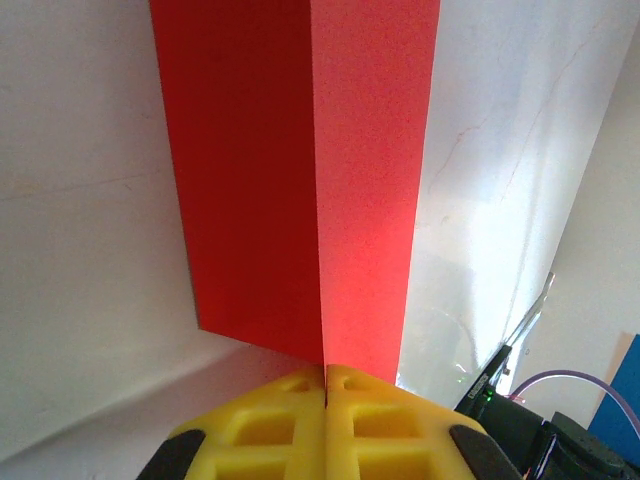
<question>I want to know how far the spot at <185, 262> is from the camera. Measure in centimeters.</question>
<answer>8.7 centimeters</answer>
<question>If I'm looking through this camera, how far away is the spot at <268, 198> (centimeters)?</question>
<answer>7.8 centimeters</answer>
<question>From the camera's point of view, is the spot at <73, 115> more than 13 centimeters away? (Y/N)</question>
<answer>N</answer>
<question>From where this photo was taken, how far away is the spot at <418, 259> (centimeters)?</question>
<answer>18.5 centimeters</answer>
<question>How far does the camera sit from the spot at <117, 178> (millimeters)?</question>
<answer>70 millimeters</answer>
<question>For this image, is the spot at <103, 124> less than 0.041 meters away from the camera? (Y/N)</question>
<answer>N</answer>
